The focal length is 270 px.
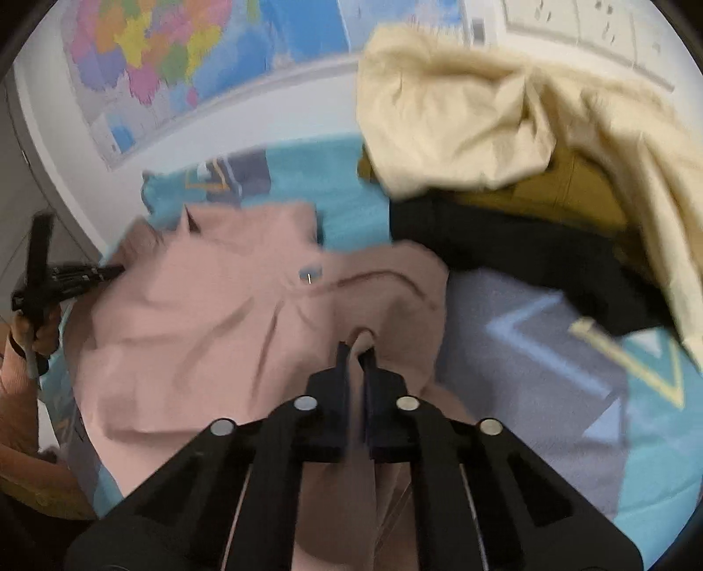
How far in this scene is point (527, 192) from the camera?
0.153m

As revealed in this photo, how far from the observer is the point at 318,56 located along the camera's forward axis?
248 mm

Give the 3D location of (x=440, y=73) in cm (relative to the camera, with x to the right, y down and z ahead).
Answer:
(8.7, -20.7, 19.1)

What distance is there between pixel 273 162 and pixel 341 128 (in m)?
0.125

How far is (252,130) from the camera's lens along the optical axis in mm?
367

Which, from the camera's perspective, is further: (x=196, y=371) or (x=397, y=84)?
(x=397, y=84)

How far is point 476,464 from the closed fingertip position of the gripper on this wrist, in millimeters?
80

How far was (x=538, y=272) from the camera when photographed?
15.9cm

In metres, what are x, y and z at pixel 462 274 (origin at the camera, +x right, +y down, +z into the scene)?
(0.085, -0.009, 0.192)

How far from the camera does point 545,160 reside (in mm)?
137

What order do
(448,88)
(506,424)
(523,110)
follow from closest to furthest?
1. (506,424)
2. (523,110)
3. (448,88)

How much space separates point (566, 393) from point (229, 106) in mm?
534

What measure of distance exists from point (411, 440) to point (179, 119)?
23.15 inches

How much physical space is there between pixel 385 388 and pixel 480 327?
0.346 ft

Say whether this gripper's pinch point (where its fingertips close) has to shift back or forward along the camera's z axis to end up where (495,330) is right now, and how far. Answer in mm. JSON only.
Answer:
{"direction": "forward", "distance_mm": 30}

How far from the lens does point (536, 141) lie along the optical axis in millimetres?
140

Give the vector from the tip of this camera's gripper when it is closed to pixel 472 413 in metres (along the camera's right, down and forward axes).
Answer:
(0.069, 0.038, 0.004)

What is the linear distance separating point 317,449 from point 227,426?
27mm

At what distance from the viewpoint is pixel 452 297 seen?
183mm

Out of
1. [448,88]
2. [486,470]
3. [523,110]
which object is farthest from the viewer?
[448,88]

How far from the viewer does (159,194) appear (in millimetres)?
513

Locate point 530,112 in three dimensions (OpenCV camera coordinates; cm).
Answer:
(13.8, -13.3, 14.1)

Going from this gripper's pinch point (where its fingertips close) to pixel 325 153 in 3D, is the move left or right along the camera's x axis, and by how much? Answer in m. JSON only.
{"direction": "left", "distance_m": 0.036}

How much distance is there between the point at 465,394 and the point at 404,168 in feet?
0.531

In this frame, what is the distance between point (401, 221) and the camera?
0.729 feet

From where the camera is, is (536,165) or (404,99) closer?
(536,165)

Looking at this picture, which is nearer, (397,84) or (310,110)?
(397,84)
